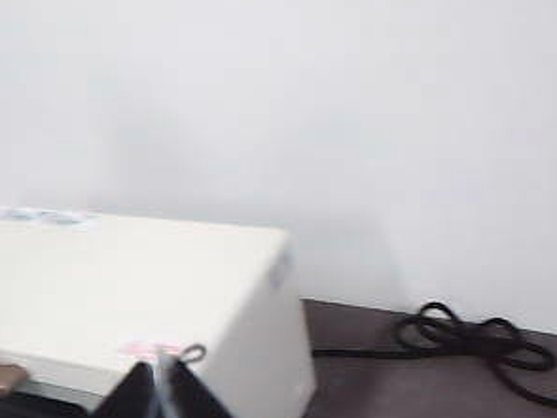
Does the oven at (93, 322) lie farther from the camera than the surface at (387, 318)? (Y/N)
N

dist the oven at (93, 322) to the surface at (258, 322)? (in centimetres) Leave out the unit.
13.1

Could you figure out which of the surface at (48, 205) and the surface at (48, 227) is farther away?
surface at (48, 205)

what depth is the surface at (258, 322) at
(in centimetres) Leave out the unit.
68.1

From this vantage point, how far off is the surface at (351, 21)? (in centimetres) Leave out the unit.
79.0

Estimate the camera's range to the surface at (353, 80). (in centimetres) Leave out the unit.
82.1

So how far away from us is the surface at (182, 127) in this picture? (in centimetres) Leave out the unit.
91.8

